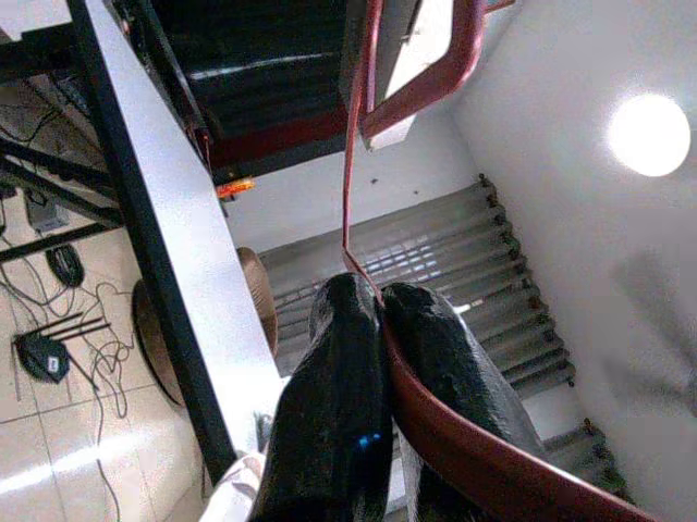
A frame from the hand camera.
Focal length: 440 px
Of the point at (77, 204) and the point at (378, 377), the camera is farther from the point at (77, 204).
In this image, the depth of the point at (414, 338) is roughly 7.0 cm.
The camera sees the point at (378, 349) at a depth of 6.7 cm.
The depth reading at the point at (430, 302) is 7.7 cm.
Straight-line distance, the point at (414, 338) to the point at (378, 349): 0.7 cm.
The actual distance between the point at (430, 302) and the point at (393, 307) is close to 0.7 cm.
